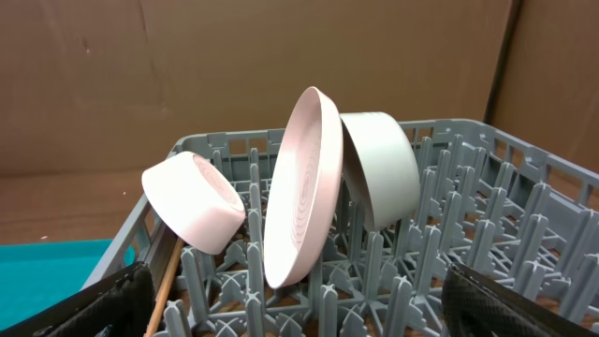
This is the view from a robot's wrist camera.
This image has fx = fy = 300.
In this image, how far are the gripper's fingertips from the plate at (299,187)?
1. 11.4cm
2. 48.9cm
3. 101.2cm
4. 23.6cm
-> 4. 23.6cm
